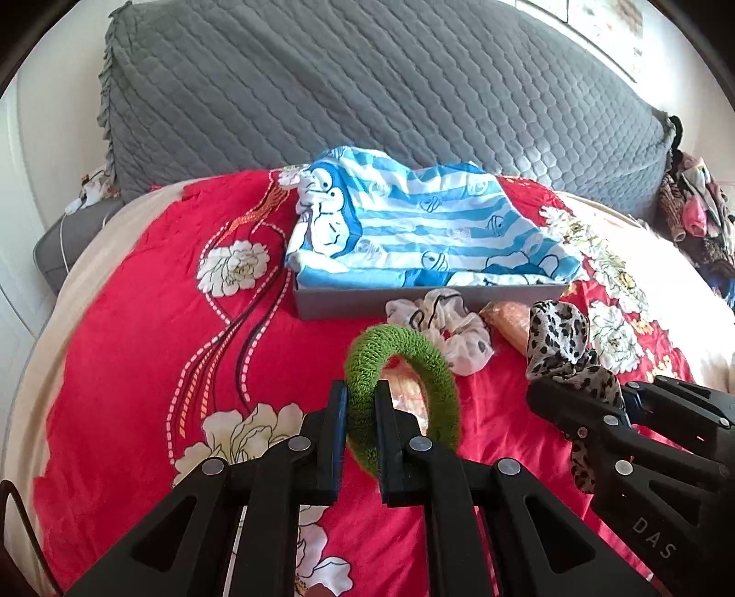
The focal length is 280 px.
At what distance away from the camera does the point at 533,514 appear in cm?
4.9

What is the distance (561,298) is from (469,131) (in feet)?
1.674

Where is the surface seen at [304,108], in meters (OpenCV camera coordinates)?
(-0.127, -0.448, 0.486)

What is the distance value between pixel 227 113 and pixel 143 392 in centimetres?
58.6

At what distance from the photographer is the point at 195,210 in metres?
0.368

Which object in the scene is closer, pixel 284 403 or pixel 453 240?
pixel 284 403

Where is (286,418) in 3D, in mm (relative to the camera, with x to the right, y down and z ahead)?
(-60, 80, 204)

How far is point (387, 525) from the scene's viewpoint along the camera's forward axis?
149 millimetres

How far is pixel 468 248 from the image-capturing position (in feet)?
1.146

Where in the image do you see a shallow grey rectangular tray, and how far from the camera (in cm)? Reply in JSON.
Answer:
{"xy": [344, 303], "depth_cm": 25.5}

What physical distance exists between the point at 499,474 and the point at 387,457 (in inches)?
1.29

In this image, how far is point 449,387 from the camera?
141mm

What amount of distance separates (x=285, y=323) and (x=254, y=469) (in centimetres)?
19.8

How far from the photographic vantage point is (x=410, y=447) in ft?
0.251

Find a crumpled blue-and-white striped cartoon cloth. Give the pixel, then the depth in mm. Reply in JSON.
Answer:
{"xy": [413, 220], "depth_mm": 386}

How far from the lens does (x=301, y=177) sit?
34.4cm

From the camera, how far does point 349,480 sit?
17.1 cm

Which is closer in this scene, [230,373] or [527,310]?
[230,373]

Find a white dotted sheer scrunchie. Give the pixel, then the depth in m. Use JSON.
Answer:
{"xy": [453, 331], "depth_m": 0.227}

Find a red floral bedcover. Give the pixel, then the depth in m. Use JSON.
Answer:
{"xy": [137, 321], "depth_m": 0.229}

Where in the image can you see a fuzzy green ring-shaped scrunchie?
(404, 362)

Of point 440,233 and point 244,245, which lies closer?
point 244,245
